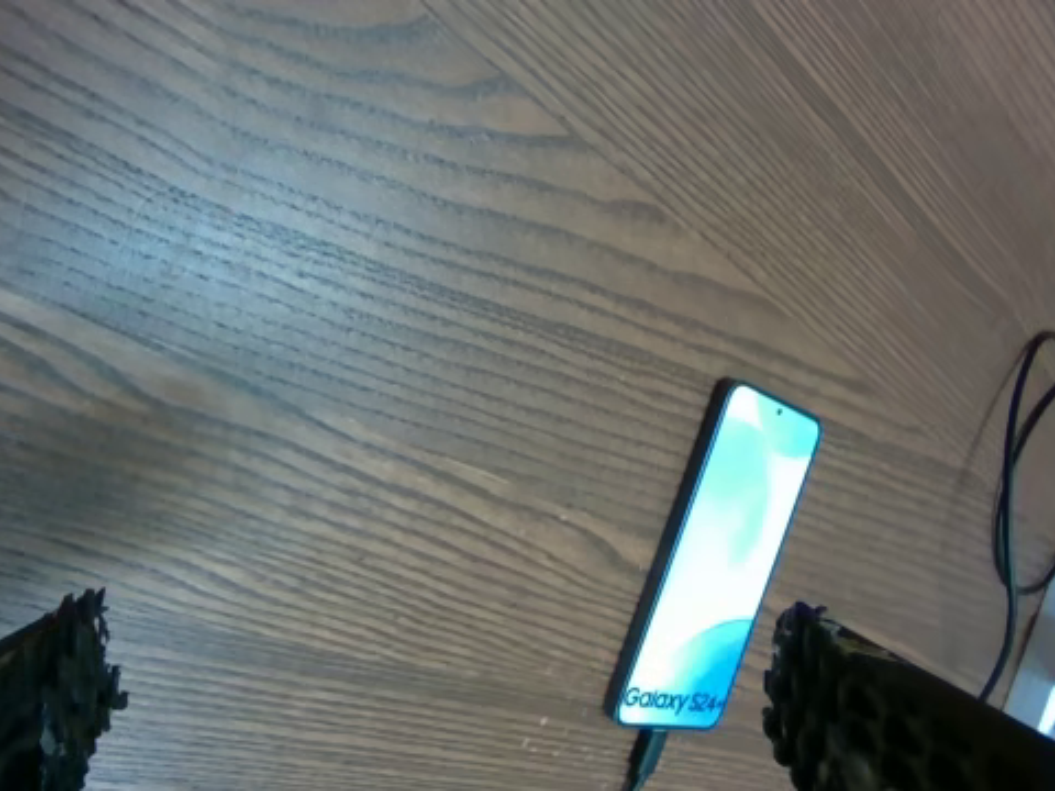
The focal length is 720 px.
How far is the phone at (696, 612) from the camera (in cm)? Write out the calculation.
Real size: about 15.6 cm
Endpoints: (655, 729), (773, 398)
Size in pixels = sqrt((773 - 655)^2 + (729 - 398)^2) = 351 px
Depth = focal length * real size / size in pixels = 720 * 15.6 / 351 = 32.0 cm
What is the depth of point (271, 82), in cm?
19.1
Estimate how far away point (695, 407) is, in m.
0.30
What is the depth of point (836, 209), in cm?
33.0
